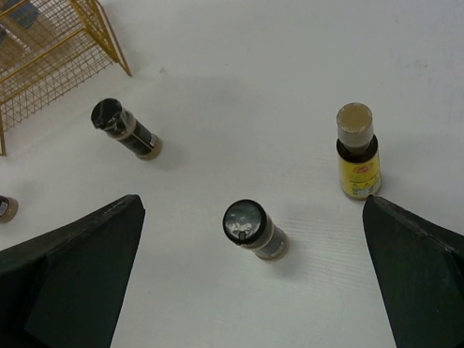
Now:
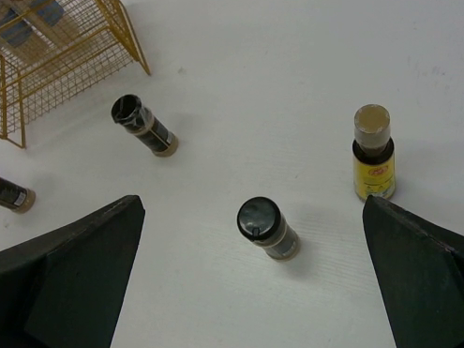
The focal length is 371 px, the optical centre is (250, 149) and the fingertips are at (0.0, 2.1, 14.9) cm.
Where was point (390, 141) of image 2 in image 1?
[373, 138]
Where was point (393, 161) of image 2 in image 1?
[377, 158]
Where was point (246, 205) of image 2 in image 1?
[231, 209]
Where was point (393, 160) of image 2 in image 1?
[377, 157]
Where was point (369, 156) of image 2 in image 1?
[354, 154]
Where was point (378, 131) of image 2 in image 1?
[361, 130]
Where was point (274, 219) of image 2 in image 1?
[260, 221]
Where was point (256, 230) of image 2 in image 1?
[242, 234]
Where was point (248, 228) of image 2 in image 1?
[235, 232]
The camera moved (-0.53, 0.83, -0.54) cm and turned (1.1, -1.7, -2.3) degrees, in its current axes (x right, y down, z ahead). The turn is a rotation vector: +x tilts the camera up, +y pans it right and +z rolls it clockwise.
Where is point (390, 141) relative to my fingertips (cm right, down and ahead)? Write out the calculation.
Same point in image 1: (373, 138)
Lens distortion: small
With the camera's turn undone = (373, 138) rotated by (-1.1, 1.7, 2.3) degrees = (386, 150)
Parallax in y = 150 - 141 = 9 px, too small to triangulate
Depth by eye ~ 32.4 cm
Right of the camera = (x - centre x) * depth / focal length = (390 - 250) * 32.4 / 371 = 12.2 cm
Down from the camera = (y - centre y) * depth / focal length = (141 - 149) * 32.4 / 371 = -0.7 cm
From the fingertips = (right, down, depth) - fingertips = (12.2, -0.7, 32.4) - (0.0, 2.1, 14.9) = (12.2, -2.8, 17.5) cm
Between the fingers? no
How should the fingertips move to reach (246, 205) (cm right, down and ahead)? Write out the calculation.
Same point in image 1: (231, 209)
Lens distortion: small, but there's too little parallax to triangulate reliably
Depth by eye ~ 34.1 cm
Right of the camera = (x - centre x) * depth / focal length = (246 - 250) * 34.1 / 371 = -0.4 cm
Down from the camera = (y - centre y) * depth / focal length = (205 - 149) * 34.1 / 371 = 5.1 cm
From the fingertips = (right, down, depth) - fingertips = (-0.4, 5.1, 34.1) - (0.0, 2.1, 14.9) = (-0.4, 3.0, 19.2) cm
Between the fingers? no
